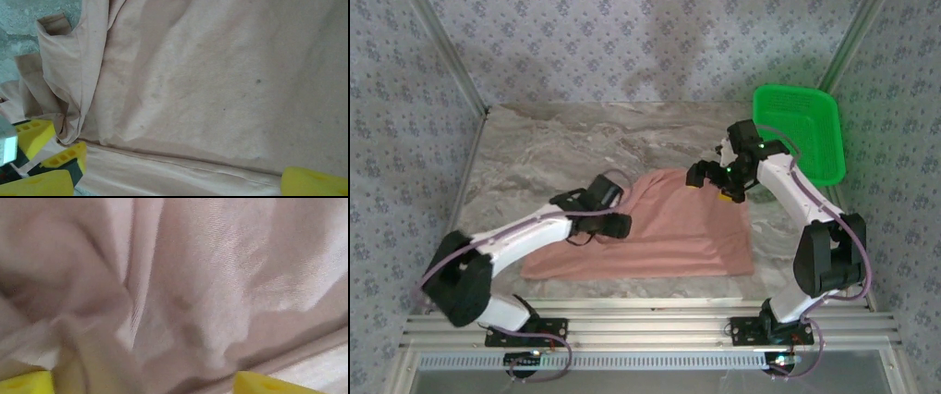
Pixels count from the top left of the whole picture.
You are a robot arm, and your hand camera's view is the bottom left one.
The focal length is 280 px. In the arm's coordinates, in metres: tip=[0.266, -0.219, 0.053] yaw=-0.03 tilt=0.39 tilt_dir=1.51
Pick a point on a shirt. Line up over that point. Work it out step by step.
Shirt: pixel (93, 375)
Going straight down, the gripper lands at: (142, 387)
Gap right in the picture ≈ -0.015 m
Gap up in the picture ≈ 0.007 m
Picture right, in the arm's axes = (cos(yaw), sin(yaw)) = (cos(-0.03), sin(-0.03)) = (1.000, -0.030)
Picture up, in the arm's axes = (-sin(yaw), cos(yaw)) = (0.030, 1.000)
Move = gap right · picture right + gap up · picture up = -0.015 · (1.000, -0.030) + 0.007 · (0.030, 1.000) = (-0.015, 0.007) m
New position = tip + move = (0.266, -0.219) + (-0.015, 0.007) = (0.251, -0.212) m
Length of the move = √((-0.015)² + 0.007²) = 0.017 m
Lined up before moving (within 0.02 m)? 0.017 < 0.02, so yes
